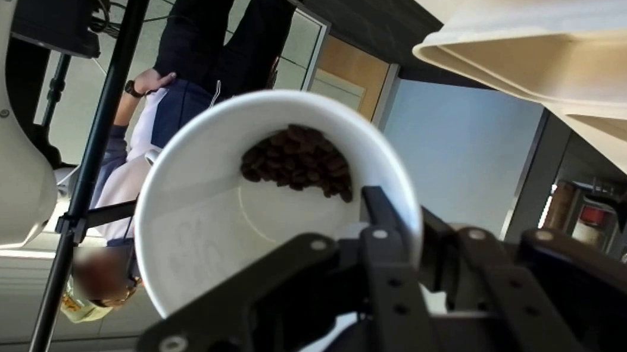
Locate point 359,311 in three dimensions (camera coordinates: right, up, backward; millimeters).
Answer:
(13, -39, -127)

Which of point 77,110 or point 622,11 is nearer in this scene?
point 622,11

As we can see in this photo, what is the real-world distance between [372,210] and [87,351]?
3625mm

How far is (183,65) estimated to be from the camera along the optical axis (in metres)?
1.287

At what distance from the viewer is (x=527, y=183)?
288.8 cm

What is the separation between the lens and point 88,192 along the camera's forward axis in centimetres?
69.6

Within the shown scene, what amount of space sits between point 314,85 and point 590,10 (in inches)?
139.33

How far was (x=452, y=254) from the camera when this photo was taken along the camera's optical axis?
11.9 centimetres

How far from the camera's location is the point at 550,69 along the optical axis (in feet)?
1.065

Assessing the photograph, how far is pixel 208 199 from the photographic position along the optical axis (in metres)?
0.186

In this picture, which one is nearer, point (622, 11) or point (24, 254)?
point (622, 11)

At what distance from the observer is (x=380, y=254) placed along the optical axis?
0.371 ft

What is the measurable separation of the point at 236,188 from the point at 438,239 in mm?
104

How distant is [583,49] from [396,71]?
12.406 feet

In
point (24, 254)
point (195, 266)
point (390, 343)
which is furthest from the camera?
point (24, 254)

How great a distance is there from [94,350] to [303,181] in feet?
11.756

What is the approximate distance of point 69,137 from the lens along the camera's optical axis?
6.825 feet

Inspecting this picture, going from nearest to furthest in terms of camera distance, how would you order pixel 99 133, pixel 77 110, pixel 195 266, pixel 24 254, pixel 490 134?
pixel 195 266 → pixel 99 133 → pixel 77 110 → pixel 24 254 → pixel 490 134

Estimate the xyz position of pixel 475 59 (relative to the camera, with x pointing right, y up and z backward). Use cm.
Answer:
(11.0, 7.9, -29.6)

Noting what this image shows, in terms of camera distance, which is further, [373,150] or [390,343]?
[373,150]

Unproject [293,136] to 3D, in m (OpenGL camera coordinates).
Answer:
(-0.009, 0.017, -0.186)

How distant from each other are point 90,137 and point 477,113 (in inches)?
117.29

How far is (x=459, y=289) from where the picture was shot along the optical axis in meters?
0.106
